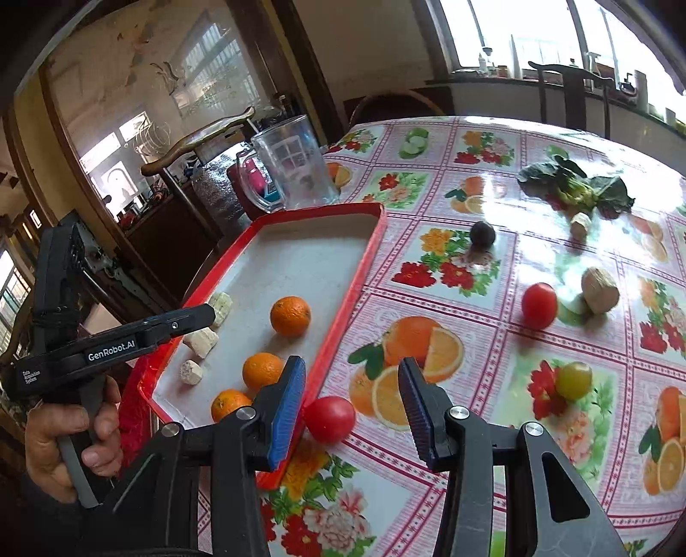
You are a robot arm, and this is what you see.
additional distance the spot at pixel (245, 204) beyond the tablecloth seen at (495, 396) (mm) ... 363
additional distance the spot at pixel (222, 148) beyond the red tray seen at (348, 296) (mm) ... 465
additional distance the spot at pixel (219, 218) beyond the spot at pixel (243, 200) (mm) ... 198
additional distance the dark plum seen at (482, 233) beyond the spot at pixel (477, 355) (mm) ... 56
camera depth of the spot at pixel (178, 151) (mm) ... 558
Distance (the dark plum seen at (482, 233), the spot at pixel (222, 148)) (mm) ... 803
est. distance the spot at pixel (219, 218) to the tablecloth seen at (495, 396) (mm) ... 794
